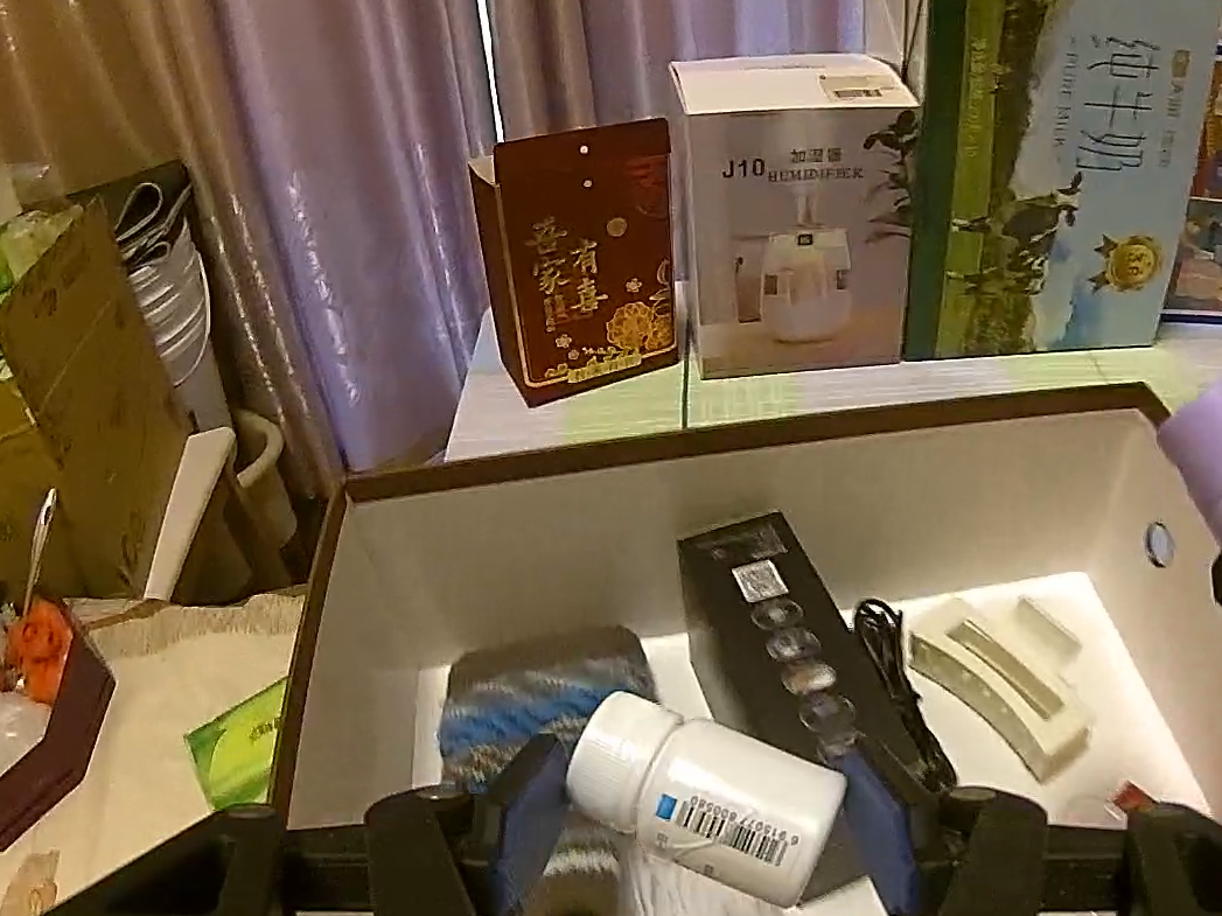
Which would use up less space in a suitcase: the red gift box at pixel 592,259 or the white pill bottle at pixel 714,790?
The white pill bottle.

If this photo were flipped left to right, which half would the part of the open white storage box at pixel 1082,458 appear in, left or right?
Left.

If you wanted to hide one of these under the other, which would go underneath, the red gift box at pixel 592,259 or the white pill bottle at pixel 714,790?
The white pill bottle.

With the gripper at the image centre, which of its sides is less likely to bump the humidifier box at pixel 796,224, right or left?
Left.

